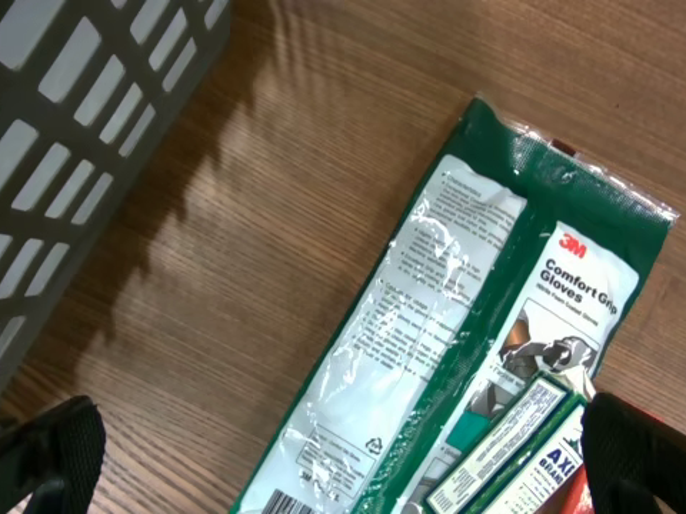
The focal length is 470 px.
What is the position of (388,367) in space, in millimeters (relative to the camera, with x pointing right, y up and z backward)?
(23, -56, -235)

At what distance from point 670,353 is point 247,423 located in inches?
9.44

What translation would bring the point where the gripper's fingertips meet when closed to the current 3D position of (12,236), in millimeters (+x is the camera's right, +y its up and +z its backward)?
(-118, 41, -70)

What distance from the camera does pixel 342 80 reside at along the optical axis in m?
0.273

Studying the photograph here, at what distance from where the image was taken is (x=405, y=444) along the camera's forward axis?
0.228m

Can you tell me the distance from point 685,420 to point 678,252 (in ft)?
0.311

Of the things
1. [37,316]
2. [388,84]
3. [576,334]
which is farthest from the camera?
[388,84]

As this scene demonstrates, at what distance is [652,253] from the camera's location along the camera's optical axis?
0.261 m

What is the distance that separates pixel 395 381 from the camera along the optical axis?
0.767 ft

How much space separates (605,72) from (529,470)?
23.1 cm

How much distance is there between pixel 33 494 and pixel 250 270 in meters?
0.188

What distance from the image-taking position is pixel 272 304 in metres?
0.258

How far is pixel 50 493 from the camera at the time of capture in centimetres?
7.9

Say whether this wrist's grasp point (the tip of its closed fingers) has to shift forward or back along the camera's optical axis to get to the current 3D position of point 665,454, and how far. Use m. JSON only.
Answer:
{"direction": "back", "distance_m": 0.027}

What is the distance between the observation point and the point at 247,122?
10.58 inches

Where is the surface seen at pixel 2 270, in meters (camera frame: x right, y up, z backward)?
(-0.126, -0.005, -0.171)

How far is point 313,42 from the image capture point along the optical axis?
275 mm

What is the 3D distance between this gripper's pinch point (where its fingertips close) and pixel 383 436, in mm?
147

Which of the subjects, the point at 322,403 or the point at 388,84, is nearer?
the point at 322,403

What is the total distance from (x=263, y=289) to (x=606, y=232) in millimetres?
196

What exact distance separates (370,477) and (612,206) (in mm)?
200

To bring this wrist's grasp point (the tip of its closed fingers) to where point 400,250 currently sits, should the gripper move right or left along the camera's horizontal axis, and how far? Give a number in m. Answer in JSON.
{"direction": "right", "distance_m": 0.031}

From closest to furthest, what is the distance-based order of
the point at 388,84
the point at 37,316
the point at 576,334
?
the point at 37,316
the point at 576,334
the point at 388,84

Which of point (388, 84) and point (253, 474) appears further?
point (388, 84)

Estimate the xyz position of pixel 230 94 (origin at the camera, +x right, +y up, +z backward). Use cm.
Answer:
(-6.6, 9.5, -27.0)

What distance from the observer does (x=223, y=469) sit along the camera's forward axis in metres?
0.248

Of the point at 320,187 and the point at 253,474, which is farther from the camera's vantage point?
the point at 320,187
